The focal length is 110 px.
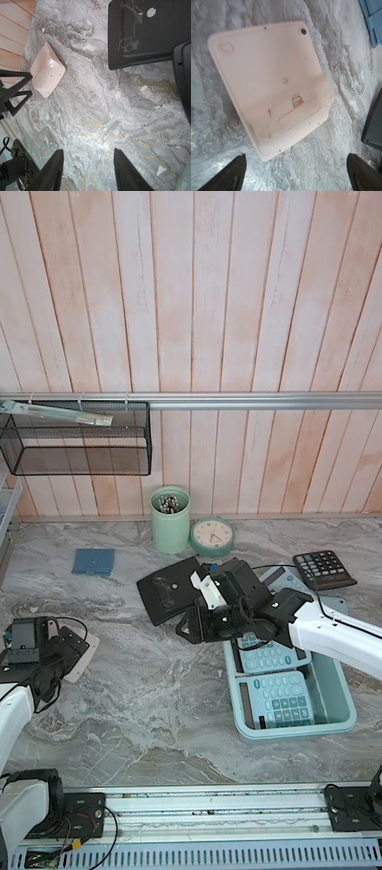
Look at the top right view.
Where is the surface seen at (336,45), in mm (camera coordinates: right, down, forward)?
(87, -81, 179)

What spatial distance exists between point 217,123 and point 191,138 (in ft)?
0.078

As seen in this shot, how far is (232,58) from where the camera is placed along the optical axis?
0.359 feet

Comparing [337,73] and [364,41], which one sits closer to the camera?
[337,73]

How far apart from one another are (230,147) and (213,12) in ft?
0.432

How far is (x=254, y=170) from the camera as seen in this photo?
5.43 inches

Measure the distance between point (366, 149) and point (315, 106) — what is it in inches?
8.65

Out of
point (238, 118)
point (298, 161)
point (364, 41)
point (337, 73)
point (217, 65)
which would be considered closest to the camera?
point (217, 65)

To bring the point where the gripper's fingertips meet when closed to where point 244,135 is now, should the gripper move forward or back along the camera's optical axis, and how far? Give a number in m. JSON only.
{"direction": "forward", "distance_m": 0.037}

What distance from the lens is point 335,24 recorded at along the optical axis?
0.576 ft

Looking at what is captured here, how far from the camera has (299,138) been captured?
5.86 inches

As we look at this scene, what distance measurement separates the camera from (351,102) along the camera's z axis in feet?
0.669

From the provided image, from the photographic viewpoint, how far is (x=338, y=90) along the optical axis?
0.188 meters

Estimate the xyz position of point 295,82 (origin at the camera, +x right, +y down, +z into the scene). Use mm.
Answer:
(11, -15, 131)

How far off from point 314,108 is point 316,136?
0.228 feet

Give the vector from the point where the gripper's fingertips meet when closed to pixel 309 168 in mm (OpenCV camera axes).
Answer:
(30, 62, 79)

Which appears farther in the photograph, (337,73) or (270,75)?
(337,73)

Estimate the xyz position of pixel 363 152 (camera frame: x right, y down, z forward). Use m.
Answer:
(0.181, 0.125, 0.232)

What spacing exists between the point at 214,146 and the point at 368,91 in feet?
0.943

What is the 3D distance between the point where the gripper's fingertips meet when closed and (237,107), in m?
0.069

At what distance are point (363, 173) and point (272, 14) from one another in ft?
0.564

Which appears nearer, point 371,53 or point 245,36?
point 245,36

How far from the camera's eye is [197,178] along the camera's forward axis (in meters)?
0.116

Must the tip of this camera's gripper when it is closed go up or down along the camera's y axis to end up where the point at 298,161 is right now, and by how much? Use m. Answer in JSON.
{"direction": "down", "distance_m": 0.044}

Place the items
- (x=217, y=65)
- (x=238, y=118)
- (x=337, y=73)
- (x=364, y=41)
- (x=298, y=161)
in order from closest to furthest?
(x=217, y=65) → (x=238, y=118) → (x=298, y=161) → (x=337, y=73) → (x=364, y=41)

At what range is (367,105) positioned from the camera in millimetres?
226

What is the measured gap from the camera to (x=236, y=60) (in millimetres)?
111
